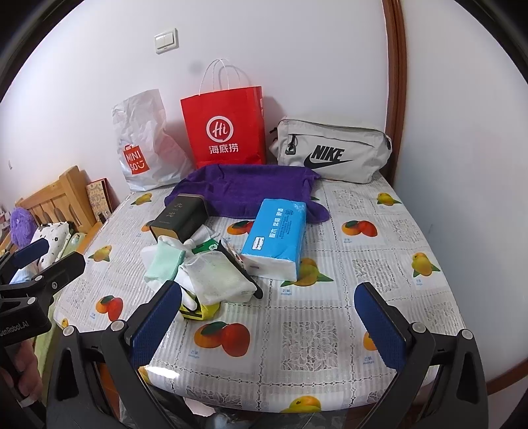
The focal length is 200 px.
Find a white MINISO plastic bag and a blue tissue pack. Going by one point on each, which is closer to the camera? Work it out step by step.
White MINISO plastic bag: pixel (152, 161), depth ≈ 52.5 cm
Blue tissue pack: pixel (272, 246), depth ≈ 31.4 cm
Comparison: 31.4 < 52.5
Closer to the camera: blue tissue pack
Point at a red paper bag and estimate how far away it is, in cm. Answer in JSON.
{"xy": [224, 122], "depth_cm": 53.1}
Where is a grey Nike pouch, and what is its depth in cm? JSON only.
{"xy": [338, 149], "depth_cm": 52.8}
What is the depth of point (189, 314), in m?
0.268
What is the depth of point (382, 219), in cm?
43.4
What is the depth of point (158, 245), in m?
0.318
